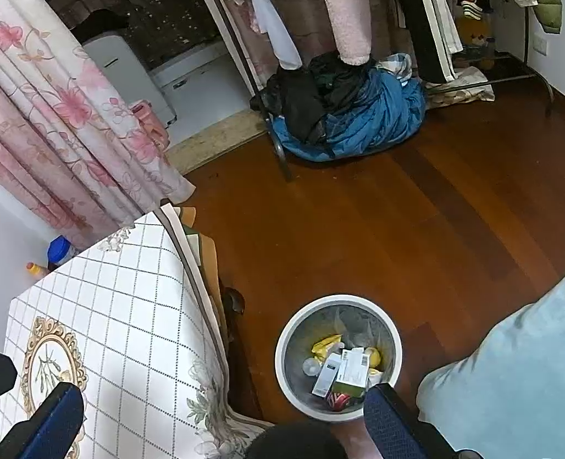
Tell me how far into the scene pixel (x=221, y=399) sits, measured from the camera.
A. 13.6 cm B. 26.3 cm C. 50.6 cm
C.

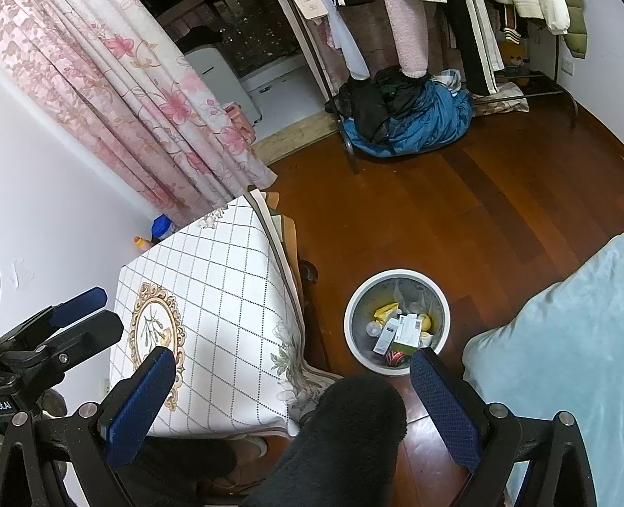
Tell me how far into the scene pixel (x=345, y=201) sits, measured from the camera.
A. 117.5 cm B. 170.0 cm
A.

